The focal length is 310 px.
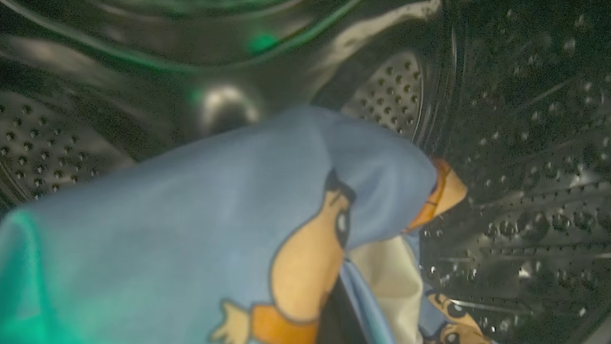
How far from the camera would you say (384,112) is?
354 millimetres

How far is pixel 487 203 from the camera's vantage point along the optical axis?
304mm

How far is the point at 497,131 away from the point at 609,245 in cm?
12.6

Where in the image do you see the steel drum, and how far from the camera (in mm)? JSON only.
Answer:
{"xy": [555, 135], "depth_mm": 243}

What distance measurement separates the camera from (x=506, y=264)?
27.6cm

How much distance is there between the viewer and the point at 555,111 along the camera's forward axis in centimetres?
24.1

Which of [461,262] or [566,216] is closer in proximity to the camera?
[566,216]

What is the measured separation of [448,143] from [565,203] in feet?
0.432

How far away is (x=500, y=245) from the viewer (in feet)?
0.936

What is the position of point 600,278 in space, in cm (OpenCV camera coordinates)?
(20.5, 7.4, 21.2)

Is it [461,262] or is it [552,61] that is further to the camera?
[461,262]

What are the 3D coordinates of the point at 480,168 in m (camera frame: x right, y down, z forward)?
(0.177, -0.003, 0.314)

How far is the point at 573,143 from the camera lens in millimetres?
231

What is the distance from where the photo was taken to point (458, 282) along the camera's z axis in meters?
0.312

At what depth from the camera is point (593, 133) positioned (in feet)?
0.713

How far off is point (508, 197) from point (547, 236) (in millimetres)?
46
